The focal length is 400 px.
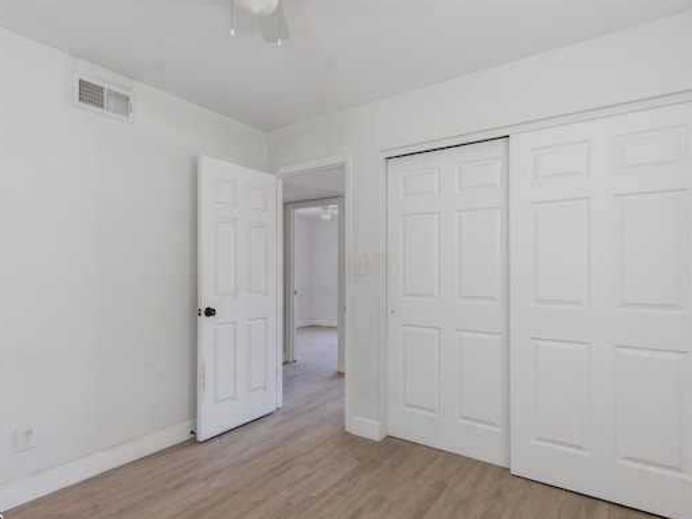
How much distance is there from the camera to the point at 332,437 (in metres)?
3.01

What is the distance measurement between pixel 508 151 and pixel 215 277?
2.21 meters

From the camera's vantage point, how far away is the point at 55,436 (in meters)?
2.27

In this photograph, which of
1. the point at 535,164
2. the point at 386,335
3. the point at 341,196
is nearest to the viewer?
the point at 535,164

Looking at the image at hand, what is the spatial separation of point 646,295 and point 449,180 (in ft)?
4.26

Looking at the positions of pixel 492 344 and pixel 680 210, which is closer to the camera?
pixel 680 210

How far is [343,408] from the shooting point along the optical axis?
3682 mm

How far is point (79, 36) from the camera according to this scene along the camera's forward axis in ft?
7.20

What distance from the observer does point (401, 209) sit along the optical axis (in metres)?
2.98

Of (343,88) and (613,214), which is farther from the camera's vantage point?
(343,88)

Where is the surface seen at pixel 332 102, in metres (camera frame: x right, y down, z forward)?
(-0.11, -1.18, 3.05)

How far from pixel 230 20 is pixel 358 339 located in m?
2.20

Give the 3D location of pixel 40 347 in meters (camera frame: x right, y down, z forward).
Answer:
(-1.72, 0.50, 2.23)

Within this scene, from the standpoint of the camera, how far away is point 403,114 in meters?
2.90

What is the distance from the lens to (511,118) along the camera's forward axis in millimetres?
2494

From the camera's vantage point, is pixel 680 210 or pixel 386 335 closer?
pixel 680 210

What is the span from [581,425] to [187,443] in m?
2.58

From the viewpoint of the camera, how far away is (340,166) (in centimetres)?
322

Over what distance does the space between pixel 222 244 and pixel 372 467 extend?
189 cm

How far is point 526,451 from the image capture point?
2.43m

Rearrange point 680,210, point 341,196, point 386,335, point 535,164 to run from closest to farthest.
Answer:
1. point 680,210
2. point 535,164
3. point 386,335
4. point 341,196

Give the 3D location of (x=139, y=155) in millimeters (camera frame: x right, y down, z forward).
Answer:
(-1420, -713, 2727)

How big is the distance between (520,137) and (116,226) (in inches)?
103
